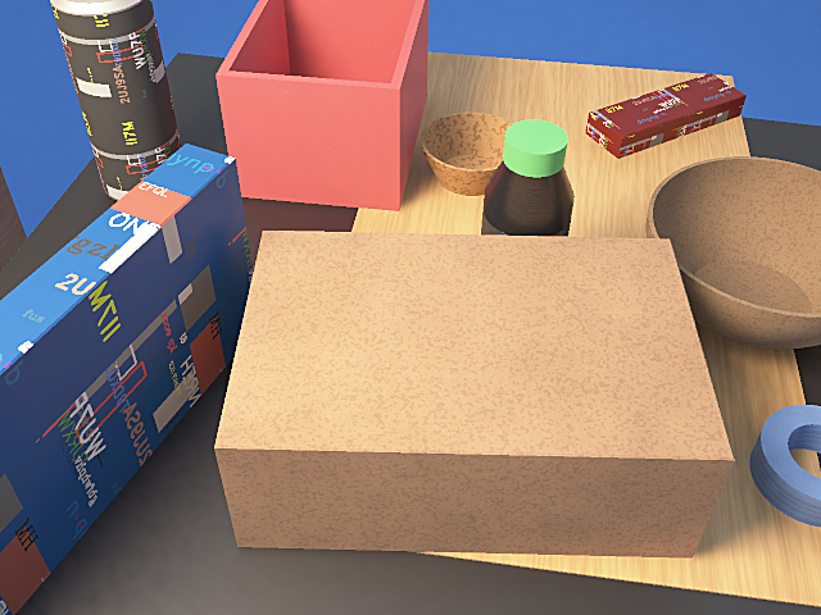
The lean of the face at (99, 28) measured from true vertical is 0 degrees.
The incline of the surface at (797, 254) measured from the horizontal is 45 degrees.
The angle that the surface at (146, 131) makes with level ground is 90 degrees.
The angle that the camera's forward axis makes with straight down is 46 degrees.
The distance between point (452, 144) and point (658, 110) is 15 centimetres.
